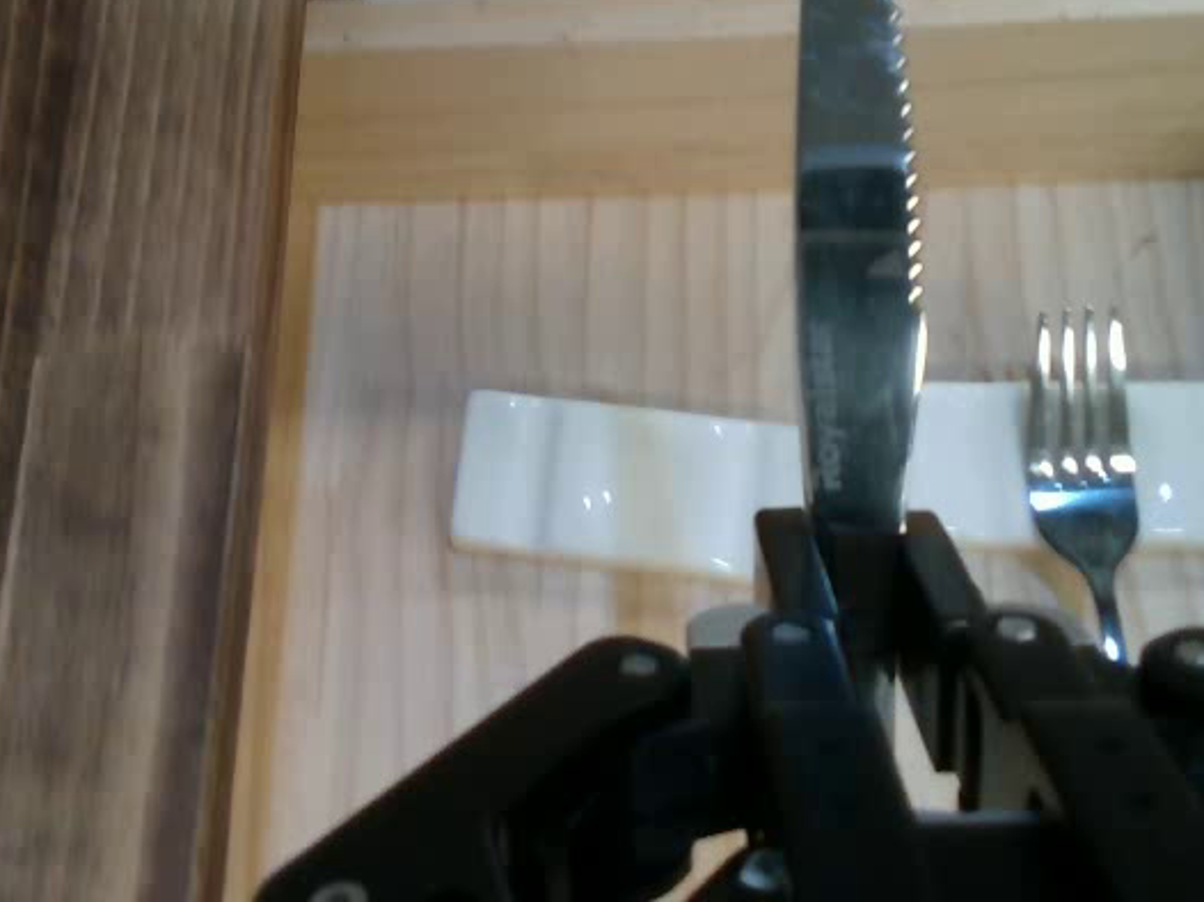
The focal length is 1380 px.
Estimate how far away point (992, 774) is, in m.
0.128
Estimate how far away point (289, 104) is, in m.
0.342
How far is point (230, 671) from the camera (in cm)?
28.9
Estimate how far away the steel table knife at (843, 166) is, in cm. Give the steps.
True span: about 1.3 cm
Opposite edges: (798, 168), (912, 165)
Span in the image = sqrt((912 - 798)^2 + (168 - 165)^2) = 114 px
Distance = focal length * true span / span in the image = 1380 * 1.3 / 114 = 15.7 cm
